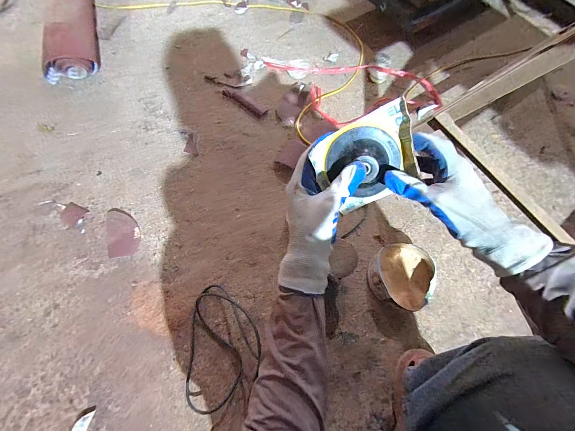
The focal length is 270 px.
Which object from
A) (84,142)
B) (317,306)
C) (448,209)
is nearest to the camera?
(448,209)

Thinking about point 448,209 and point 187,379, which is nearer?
point 448,209

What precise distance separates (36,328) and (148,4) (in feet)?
3.645

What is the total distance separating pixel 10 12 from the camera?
3.236ft

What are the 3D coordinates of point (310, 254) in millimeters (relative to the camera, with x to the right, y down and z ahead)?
(26, 45, 314)

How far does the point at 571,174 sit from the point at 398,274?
2.109 ft

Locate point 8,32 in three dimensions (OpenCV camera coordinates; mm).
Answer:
(-954, -626, 940)

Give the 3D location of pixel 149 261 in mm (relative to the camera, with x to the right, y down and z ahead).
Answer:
(-352, 117, 699)

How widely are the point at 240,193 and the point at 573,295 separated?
66.3 cm

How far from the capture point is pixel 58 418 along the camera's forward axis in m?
0.577

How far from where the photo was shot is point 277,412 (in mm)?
287

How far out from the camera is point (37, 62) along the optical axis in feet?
3.025

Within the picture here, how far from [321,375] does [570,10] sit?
1.592 m

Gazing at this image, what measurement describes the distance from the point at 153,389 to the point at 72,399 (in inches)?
6.79

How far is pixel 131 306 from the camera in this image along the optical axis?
0.655 metres

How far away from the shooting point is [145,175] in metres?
0.784

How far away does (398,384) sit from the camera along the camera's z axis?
60.6 centimetres

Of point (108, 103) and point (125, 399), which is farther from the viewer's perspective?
point (108, 103)

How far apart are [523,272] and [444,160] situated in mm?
132

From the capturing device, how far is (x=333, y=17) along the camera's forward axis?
3.399ft

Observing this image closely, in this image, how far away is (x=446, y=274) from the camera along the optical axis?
0.701m

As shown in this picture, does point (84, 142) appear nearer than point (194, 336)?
No

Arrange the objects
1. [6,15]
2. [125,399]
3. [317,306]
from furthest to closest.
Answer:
1. [6,15]
2. [125,399]
3. [317,306]
